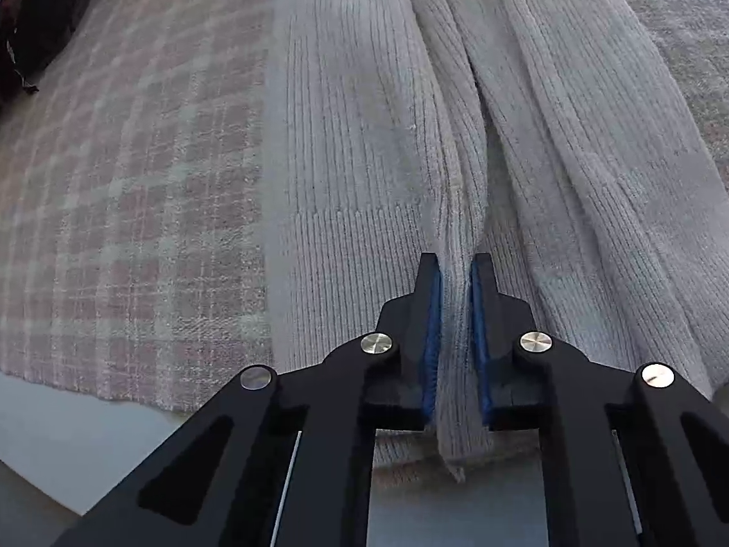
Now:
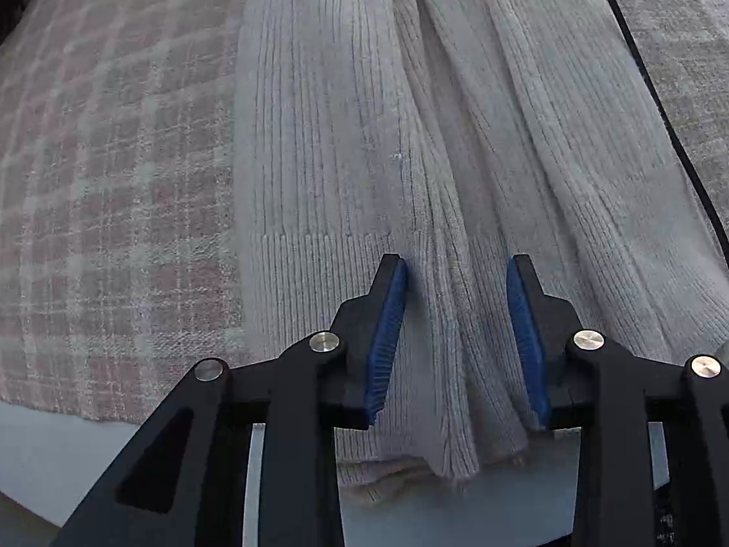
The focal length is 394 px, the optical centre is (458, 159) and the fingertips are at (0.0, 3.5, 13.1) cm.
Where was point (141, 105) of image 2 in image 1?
[179, 113]
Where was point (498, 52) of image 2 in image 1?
[516, 51]
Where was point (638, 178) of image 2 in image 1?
[660, 167]
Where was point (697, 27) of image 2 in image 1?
[725, 25]
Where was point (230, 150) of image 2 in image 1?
[259, 151]
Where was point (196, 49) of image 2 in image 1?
[232, 63]
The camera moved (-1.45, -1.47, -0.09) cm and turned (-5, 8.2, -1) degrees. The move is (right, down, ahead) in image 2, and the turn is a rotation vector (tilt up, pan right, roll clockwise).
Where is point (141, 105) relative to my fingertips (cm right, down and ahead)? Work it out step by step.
Same point in image 1: (179, 113)
Lens distortion: too large to triangulate
Estimated depth ~ 14.3 cm
Right of the camera ~ -15.3 cm
Down from the camera ~ -2.6 cm
Offset = (right, down, depth) - fingertips = (-15.3, -2.6, 14.3) - (0.0, 3.5, 13.1) = (-15.3, -6.1, 1.2) cm
Between the fingers? no
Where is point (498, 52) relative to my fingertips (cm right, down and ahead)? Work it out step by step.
Same point in image 1: (516, 51)
Lens distortion: small
Corrected for the turn = (516, 51) rotated by (5, -8.2, 1) degrees = (462, 15)
Disparity in y = 15 - 52 = -37 px
Pixels from centre = 15 - 159 = -144 px
Depth = (focal length * move down - pixels from centre * move ahead) / disparity = (394 * (-1.47) - (-144) * (-0.09)) / (-37) = (-579.18 - 12.96) / (-37) = -592.14 / (-37) = 16.0 cm
Right of the camera ~ 1.7 cm
Down from the camera ~ -4.5 cm
Offset = (right, down, depth) - fingertips = (1.7, -4.5, 16.0) - (0.0, 3.5, 13.1) = (1.7, -8.0, 2.9) cm
Between the fingers? no
